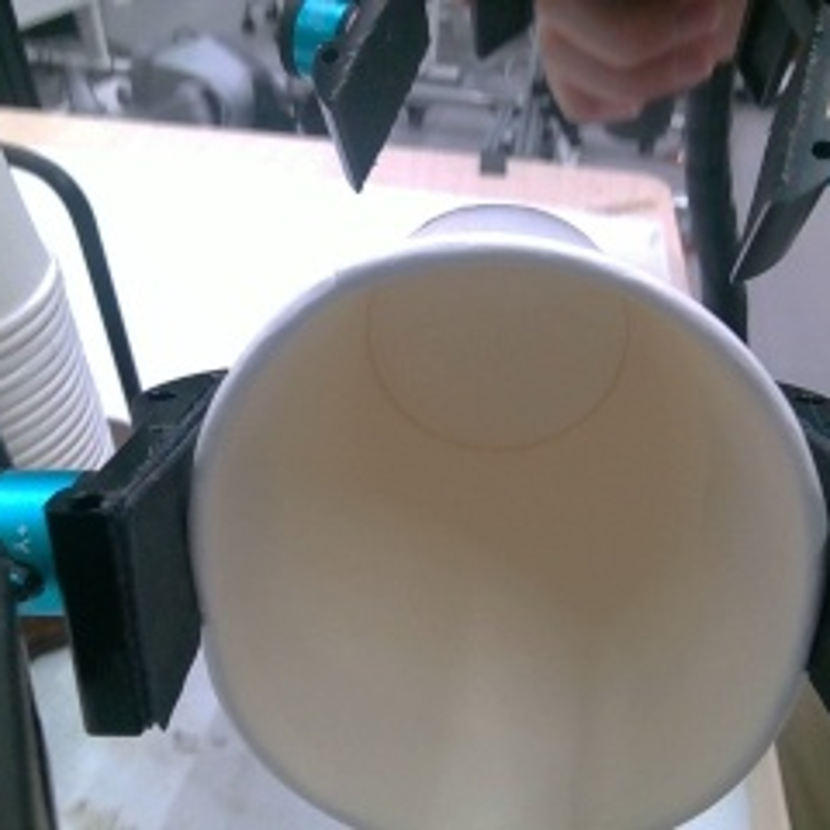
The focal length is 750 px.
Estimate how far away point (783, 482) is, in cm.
6.9
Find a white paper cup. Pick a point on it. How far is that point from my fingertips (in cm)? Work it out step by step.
Where the fingertips would meet: at (472, 464), depth: about 11.4 cm
White paper cup: at (506, 513), depth: about 10.9 cm
Forward = object depth - fingertip depth = 10.9 - 11.4 = -0.5 cm
Right of the fingertips: about 0.5 cm
Down from the fingertips: about 0.7 cm
Distance = sqrt(forward^2 + right^2 + down^2) = sqrt((-0.5)^2 + 0.5^2 + 0.7^2) = 1.0 cm
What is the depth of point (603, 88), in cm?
20.3
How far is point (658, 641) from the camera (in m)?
0.083
